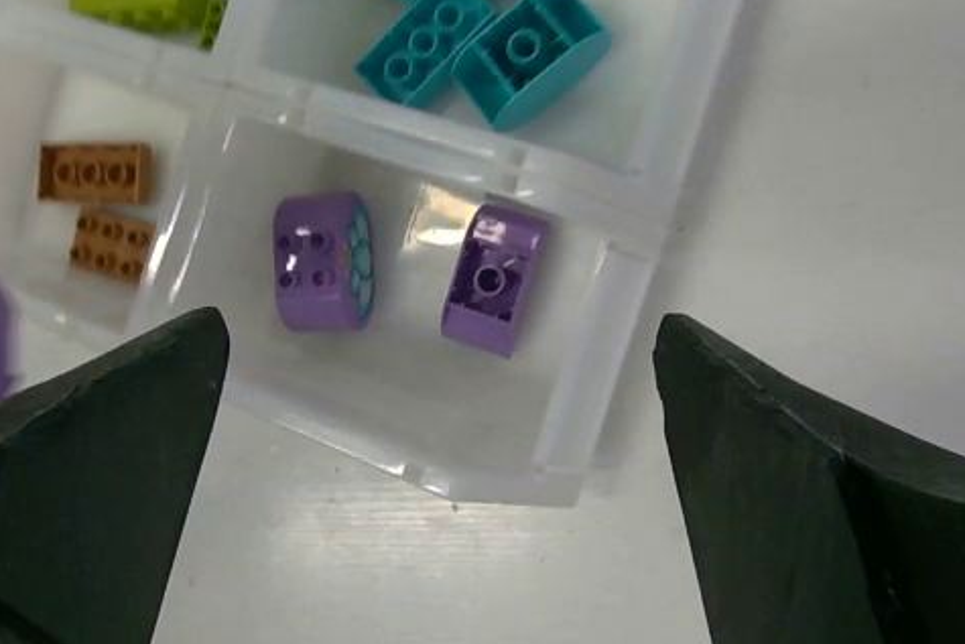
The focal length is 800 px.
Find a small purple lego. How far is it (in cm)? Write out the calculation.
Position in the image: (504, 238)
Edge pixels: (455, 267), (531, 289)
Size in pixels = √((531 − 455)² + (289 − 267)²) = 79 px
Actual size ≈ 3.5 cm
Distance from the camera = focal length × actual size ÷ size in pixels = 800 × 3.5 ÷ 79 = 35.4 cm
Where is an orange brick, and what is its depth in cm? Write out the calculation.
Position in the image: (76, 171)
Edge pixels: (94, 143), (94, 202)
Size in pixels = 202 − 143 = 59 px
Actual size ≈ 3.1 cm
Distance from the camera = focal length × actual size ÷ size in pixels = 800 × 3.1 ÷ 59 = 42.0 cm
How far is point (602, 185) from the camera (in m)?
0.297
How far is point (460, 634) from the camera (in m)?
0.362
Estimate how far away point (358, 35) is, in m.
0.376
